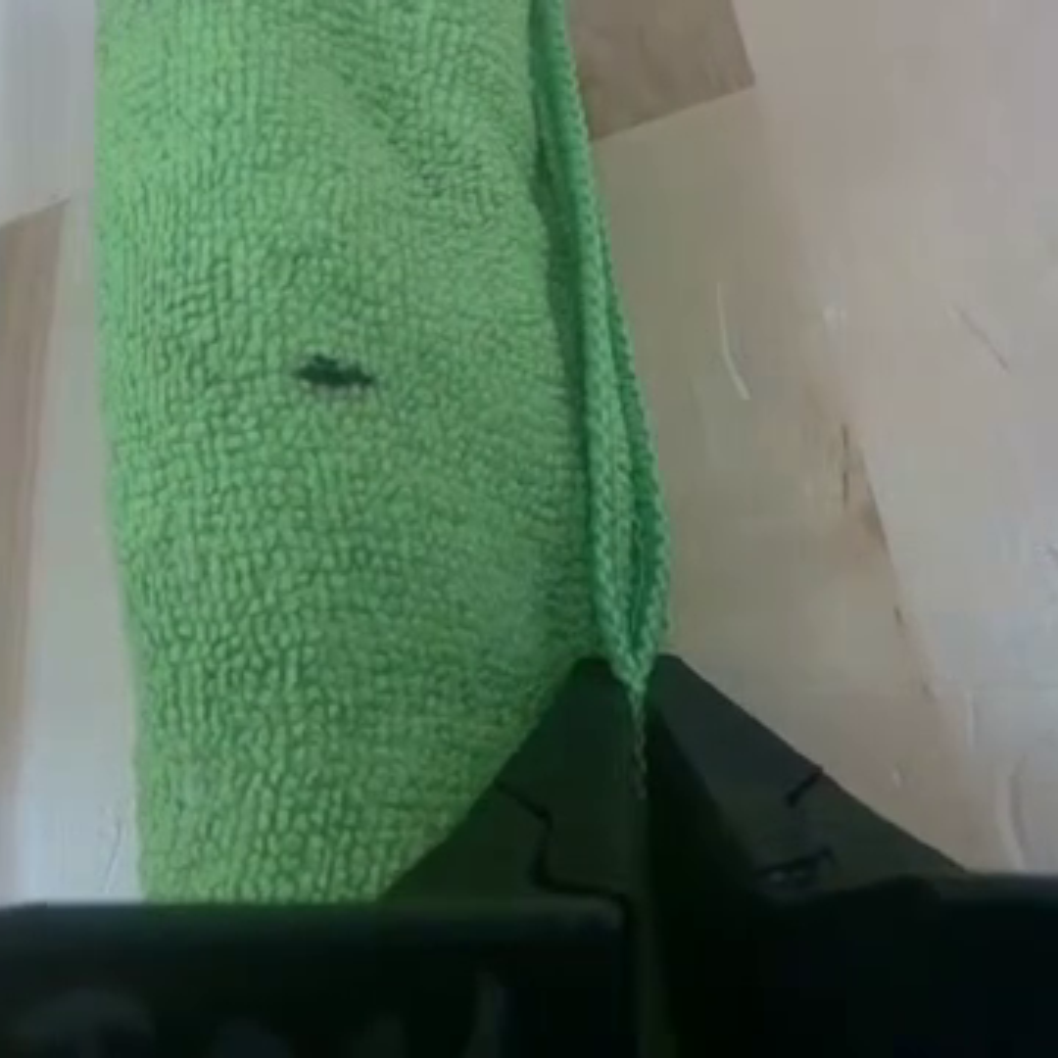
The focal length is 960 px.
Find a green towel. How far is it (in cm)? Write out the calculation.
Pixel: (389, 527)
Endpoints: (114, 458), (641, 416)
Size in the image = sqrt((641 - 114)**2 + (458 - 416)**2) = 529 px
True size ~ 6.5 cm
Depth = focal length * true size / size in the image = 960 * 6.5 / 529 = 11.8 cm
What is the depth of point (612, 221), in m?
0.133
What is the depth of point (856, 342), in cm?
11.7
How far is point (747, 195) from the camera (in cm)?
12.7
